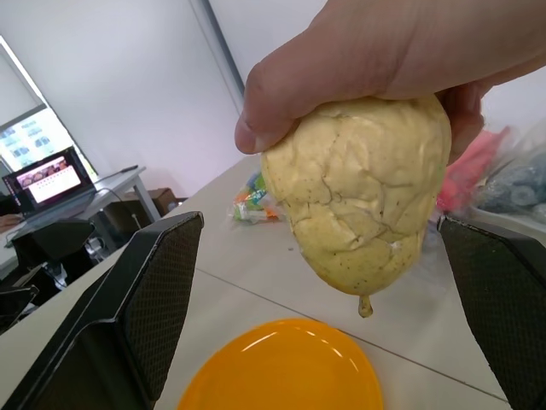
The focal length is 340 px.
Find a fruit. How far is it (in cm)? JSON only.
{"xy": [363, 200], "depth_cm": 9.4}
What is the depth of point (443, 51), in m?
0.081
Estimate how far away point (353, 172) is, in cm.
9.1
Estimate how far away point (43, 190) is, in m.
1.292
